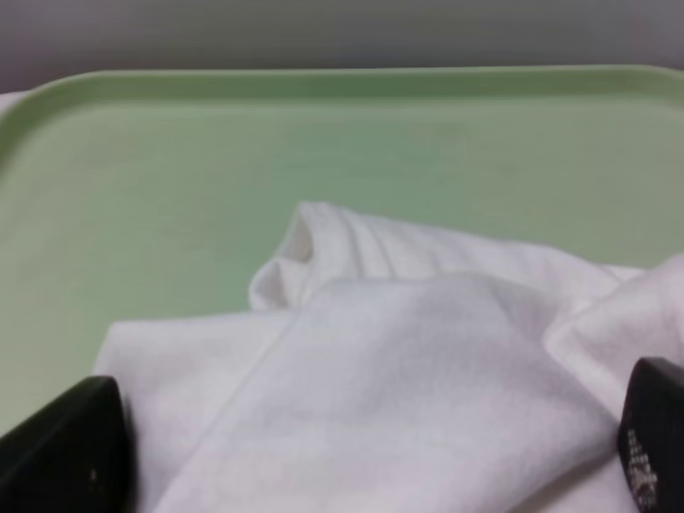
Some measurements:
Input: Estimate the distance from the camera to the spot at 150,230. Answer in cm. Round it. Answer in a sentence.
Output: Seen from the camera, the spot at 150,230 lies at a depth of 21 cm.
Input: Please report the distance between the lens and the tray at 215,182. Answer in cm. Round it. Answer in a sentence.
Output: The tray at 215,182 sits 22 cm from the camera.
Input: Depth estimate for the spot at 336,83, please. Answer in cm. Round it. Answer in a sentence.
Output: Relative to the camera, the spot at 336,83 sits at a depth of 26 cm.
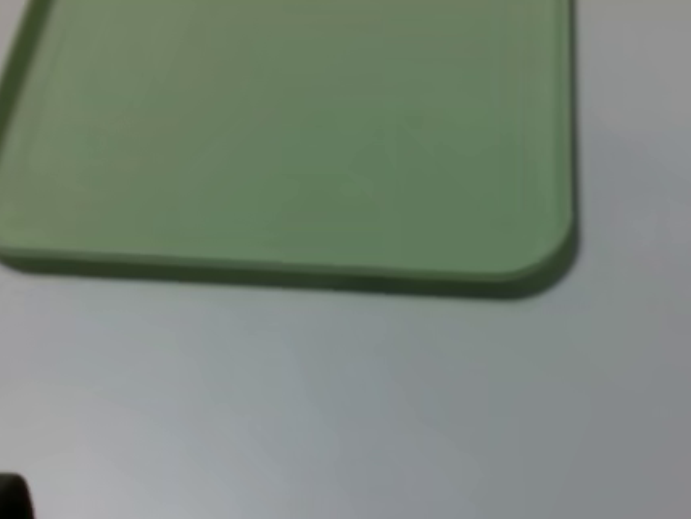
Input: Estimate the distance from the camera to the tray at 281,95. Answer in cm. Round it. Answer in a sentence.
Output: Seen from the camera, the tray at 281,95 lies at a depth of 46 cm.
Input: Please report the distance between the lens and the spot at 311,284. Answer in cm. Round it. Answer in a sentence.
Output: The spot at 311,284 sits 41 cm from the camera.
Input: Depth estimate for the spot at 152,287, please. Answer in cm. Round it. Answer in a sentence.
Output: Relative to the camera, the spot at 152,287 sits at a depth of 41 cm.
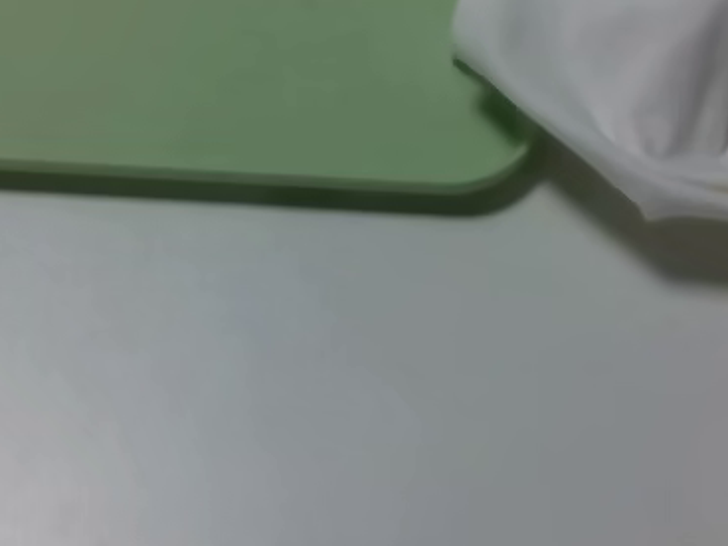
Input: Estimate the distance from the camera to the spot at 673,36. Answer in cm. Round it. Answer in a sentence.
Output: Seen from the camera, the spot at 673,36 lies at a depth of 39 cm.
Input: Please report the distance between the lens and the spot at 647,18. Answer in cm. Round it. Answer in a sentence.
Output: The spot at 647,18 sits 39 cm from the camera.
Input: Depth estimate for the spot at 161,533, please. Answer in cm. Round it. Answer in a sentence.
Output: Relative to the camera, the spot at 161,533 sits at a depth of 35 cm.
